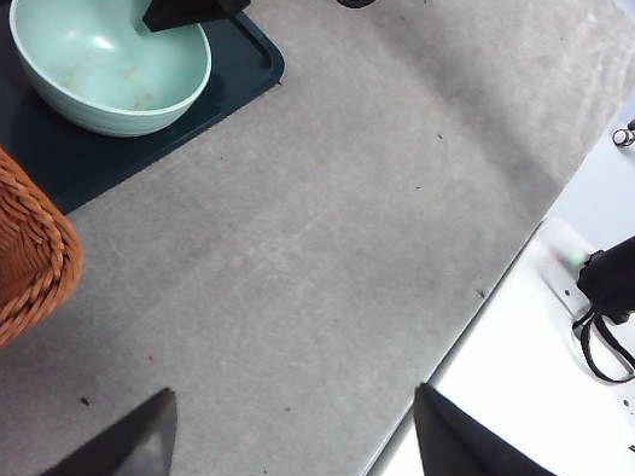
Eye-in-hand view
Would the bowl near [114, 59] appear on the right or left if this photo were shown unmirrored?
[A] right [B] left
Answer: B
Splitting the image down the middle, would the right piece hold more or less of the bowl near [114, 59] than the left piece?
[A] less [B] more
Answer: A
